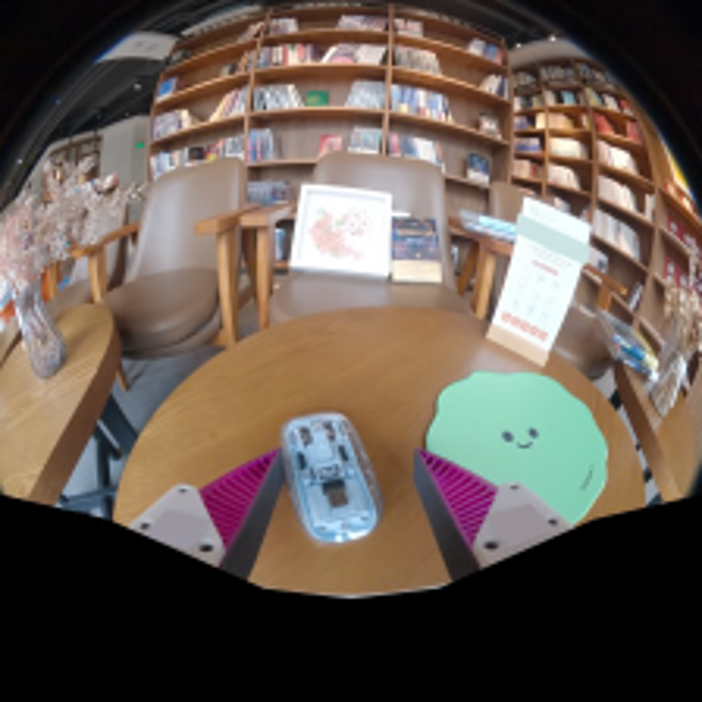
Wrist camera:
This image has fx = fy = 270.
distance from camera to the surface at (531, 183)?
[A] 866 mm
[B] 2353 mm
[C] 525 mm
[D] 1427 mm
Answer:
B
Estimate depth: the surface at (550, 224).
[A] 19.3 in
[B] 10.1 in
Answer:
B
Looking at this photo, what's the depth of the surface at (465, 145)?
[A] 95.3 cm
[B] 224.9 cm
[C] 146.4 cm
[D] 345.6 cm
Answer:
C
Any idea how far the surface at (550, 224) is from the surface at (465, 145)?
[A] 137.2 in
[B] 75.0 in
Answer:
B
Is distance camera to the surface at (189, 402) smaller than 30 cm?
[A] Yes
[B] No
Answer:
A
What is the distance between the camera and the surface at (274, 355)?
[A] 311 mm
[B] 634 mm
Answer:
A
